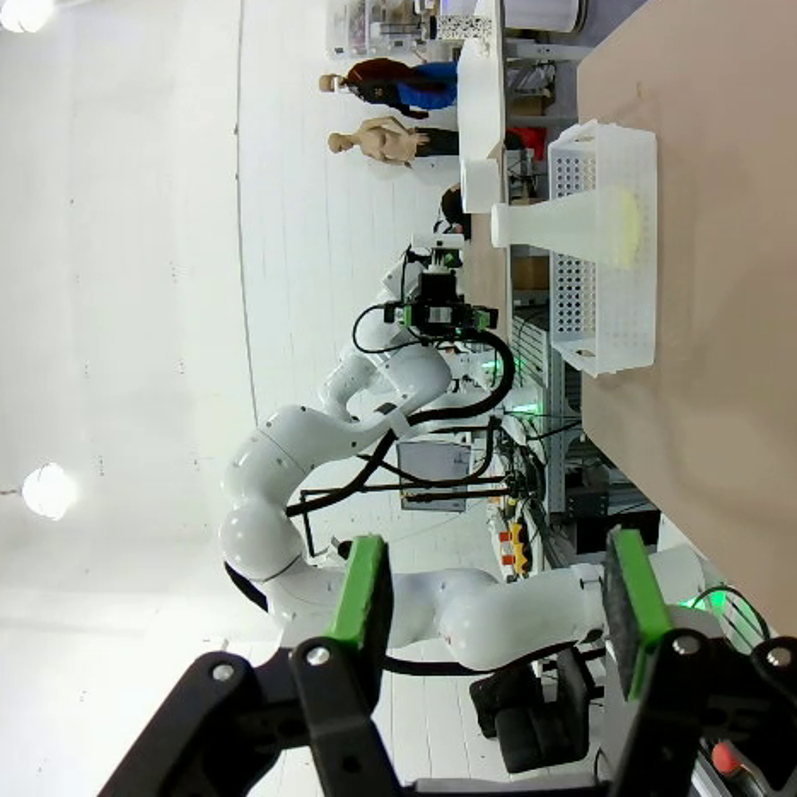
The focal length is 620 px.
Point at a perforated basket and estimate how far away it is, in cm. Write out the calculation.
Location: (603, 302)
Endpoints: (603, 125), (603, 372)
Size in the image = 372 - 125 = 247 px
True size ≈ 27.2 cm
Distance from the camera = focal length * true size / size in the image = 620 * 27.2 / 247 = 68.3 cm
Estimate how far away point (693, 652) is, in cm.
10.4
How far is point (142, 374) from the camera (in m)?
4.035
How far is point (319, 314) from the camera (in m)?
4.250
